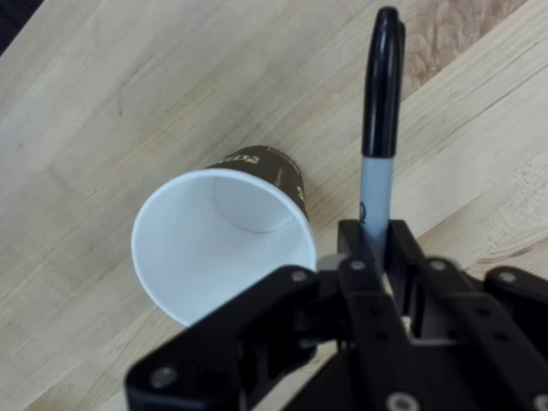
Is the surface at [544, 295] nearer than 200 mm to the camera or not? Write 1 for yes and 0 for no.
1

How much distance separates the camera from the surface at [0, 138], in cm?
31.0 cm

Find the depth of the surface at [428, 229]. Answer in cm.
29.4 cm

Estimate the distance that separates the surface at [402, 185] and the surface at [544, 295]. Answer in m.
0.182 m

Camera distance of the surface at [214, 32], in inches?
10.4 in

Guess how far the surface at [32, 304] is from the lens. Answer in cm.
36.3 cm

